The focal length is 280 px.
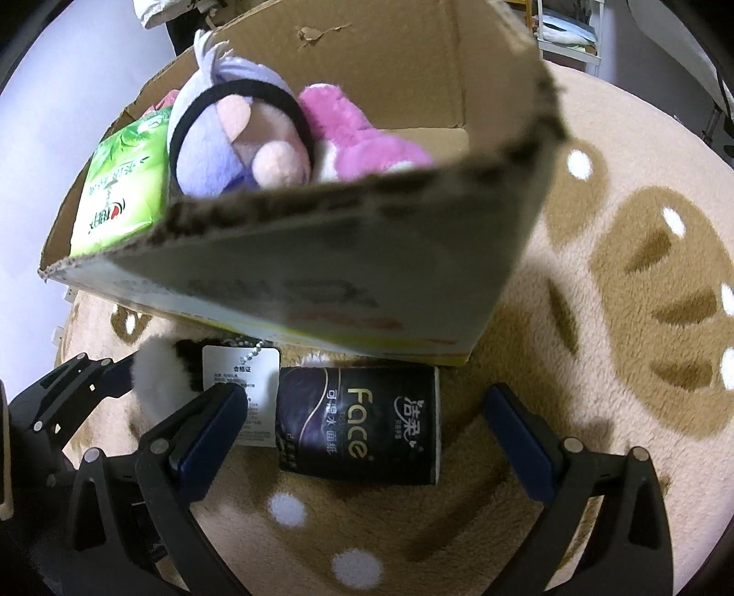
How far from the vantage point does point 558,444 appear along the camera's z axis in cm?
6.4

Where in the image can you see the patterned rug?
(620, 321)

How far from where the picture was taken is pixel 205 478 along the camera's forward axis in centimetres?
6.5

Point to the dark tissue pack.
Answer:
(363, 422)
